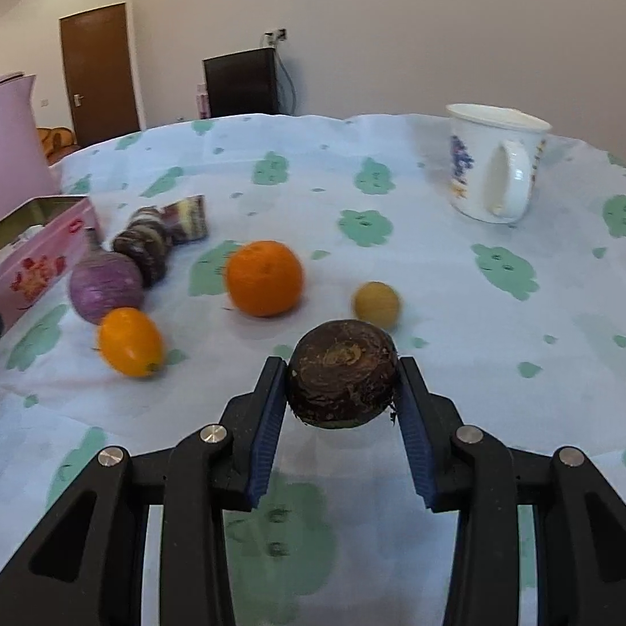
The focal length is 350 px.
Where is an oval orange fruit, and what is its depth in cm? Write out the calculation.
Position in the image: (262, 276)
Opposite edges: (228, 290), (301, 266)
Size in the image = sqrt((301 - 228)^2 + (290 - 266)^2) = 77 px
Actual size: about 4.4 cm
Distance from the camera = focal length * actual size / size in the image = 350 * 4.4 / 77 = 20.0 cm
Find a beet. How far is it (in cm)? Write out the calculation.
Position in the image: (341, 379)
Opposite edges: (287, 374), (396, 374)
Size in the image = 396 - 287 = 109 px
Actual size: about 3.5 cm
Distance from the camera = focal length * actual size / size in the image = 350 * 3.5 / 109 = 11.2 cm
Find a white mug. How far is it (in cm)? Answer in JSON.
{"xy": [497, 144], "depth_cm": 25.0}
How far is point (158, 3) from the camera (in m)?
2.263
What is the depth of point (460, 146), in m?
0.279
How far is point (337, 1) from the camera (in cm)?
124.5
